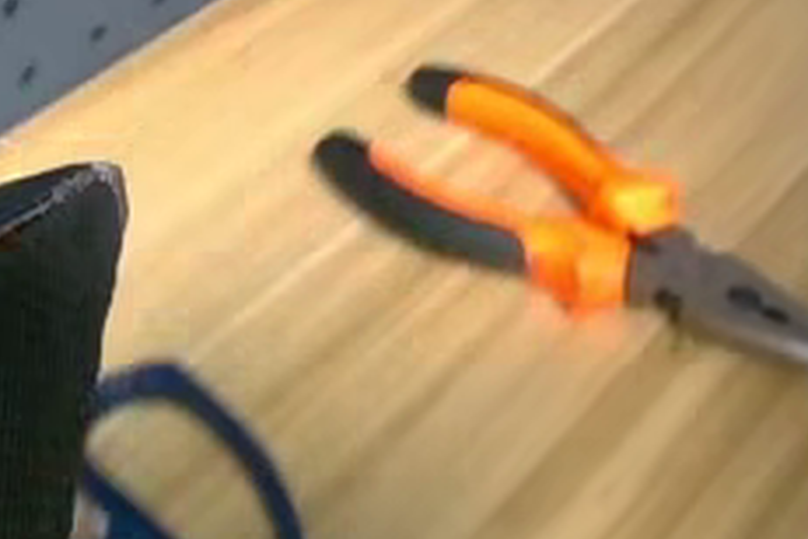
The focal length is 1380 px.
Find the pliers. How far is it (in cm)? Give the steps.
Pixel: (603, 257)
Edge pixels: (596, 308), (652, 172)
Size in the image = sqrt((652 - 596)^2 + (308 - 172)^2) = 147 px
Actual size: about 3.9 cm
Distance from the camera = focal length * actual size / size in the image = 1380 * 3.9 / 147 = 36.6 cm
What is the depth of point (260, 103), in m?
0.406
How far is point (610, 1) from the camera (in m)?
0.446
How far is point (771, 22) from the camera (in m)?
0.441
